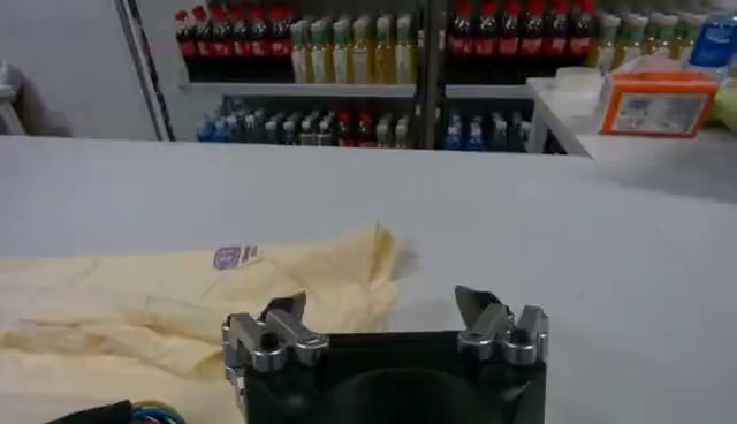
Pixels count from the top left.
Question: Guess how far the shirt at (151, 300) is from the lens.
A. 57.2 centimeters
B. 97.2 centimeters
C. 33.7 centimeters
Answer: C

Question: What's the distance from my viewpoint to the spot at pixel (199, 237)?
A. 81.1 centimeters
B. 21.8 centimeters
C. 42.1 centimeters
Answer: C

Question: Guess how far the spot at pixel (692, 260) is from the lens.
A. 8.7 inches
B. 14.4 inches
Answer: B

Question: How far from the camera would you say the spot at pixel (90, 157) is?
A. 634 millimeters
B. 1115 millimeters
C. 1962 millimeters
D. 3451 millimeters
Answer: A

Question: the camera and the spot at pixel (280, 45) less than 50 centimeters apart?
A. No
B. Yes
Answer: A

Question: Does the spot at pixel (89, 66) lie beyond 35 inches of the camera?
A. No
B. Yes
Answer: B

